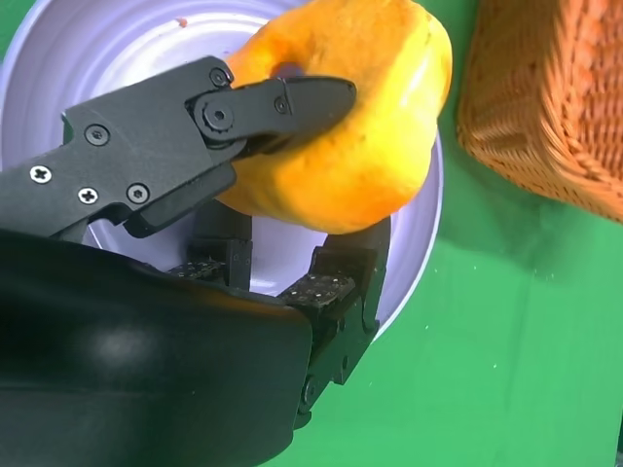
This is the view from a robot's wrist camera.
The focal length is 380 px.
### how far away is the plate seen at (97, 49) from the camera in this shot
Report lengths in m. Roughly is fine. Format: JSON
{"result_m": 0.15}

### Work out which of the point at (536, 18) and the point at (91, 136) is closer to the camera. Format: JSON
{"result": "point at (91, 136)"}

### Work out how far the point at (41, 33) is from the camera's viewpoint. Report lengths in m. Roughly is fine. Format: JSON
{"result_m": 0.13}

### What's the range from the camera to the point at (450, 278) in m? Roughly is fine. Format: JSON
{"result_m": 0.25}

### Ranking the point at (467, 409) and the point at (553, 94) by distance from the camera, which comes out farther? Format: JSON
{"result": "point at (467, 409)"}

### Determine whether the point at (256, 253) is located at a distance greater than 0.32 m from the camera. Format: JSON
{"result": false}

